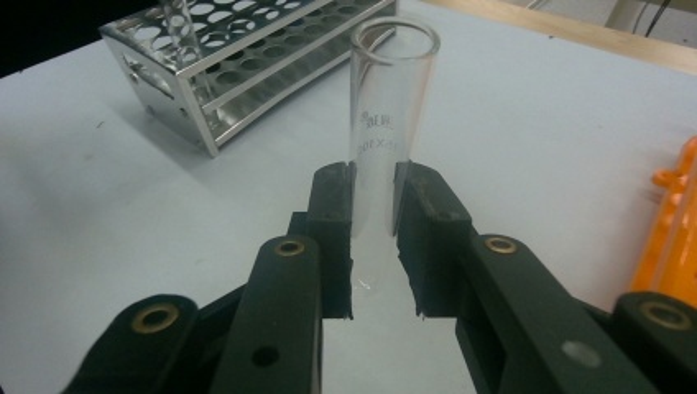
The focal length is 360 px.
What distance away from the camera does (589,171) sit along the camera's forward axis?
0.249 m

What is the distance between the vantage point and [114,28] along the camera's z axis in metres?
0.258

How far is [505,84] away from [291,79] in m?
0.189

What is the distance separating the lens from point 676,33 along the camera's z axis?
4.913 feet

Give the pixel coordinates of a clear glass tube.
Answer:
(387, 123)

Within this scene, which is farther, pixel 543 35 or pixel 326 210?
pixel 543 35

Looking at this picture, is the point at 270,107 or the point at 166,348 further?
the point at 270,107

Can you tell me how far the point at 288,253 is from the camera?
71mm

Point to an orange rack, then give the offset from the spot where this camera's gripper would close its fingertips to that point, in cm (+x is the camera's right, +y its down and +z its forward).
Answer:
(678, 222), offset (15.0, 0.6, 5.8)

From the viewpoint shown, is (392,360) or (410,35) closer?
(410,35)

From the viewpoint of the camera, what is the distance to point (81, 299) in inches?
8.03

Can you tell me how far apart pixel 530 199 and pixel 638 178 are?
80mm

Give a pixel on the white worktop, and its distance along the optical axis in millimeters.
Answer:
[533,123], 283 millimeters

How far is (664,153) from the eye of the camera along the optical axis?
0.255 meters

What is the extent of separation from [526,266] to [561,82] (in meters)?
0.316

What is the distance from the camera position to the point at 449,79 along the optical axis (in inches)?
12.85

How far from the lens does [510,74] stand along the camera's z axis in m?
0.328

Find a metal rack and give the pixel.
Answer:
(239, 50)

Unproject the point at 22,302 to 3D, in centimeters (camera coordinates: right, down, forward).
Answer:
(-18.7, 6.1, 20.4)

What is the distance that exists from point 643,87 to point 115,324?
1.311 feet

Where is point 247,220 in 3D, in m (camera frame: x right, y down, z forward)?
(-0.066, 0.016, 0.235)
